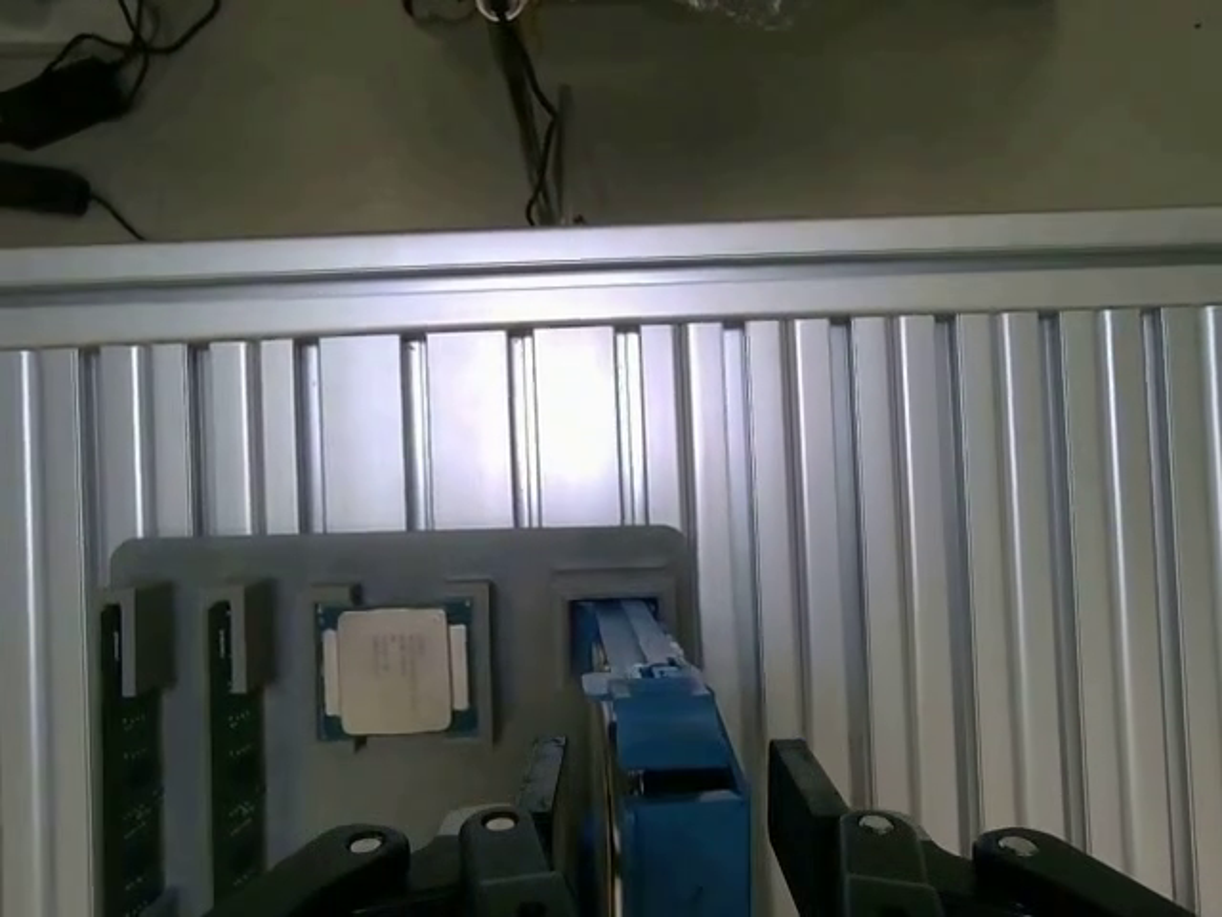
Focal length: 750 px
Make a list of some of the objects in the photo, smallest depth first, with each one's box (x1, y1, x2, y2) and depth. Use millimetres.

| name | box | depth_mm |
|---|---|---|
| blue connector | [573, 600, 752, 917] | 115 |
| gray plastic tray | [111, 527, 699, 915] | 265 |
| black power adapter | [0, 57, 128, 149] | 1102 |

